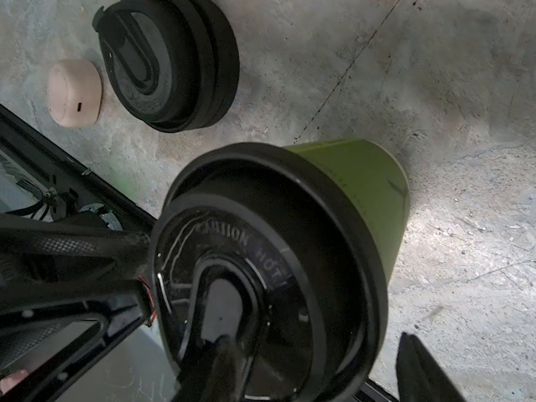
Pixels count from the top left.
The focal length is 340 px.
> left or right to line up w/ the round black plastic sip lid at pixel (x=256, y=211)? Use a full sentence.
To line up with the round black plastic sip lid at pixel (x=256, y=211), the gripper must shift left.
> Wrist camera view: which way, up or down, to aim the gripper at the round black plastic sip lid at pixel (x=256, y=211)? Use a full sentence.
For the fingers to point right at the round black plastic sip lid at pixel (x=256, y=211), the wrist-cam view says move up.
> Along the viewing direction, how far away is the round black plastic sip lid at pixel (x=256, y=211)? A rough figure will do. Use a full sentence.
Looking through the camera, the round black plastic sip lid at pixel (x=256, y=211) is about 4 inches away.
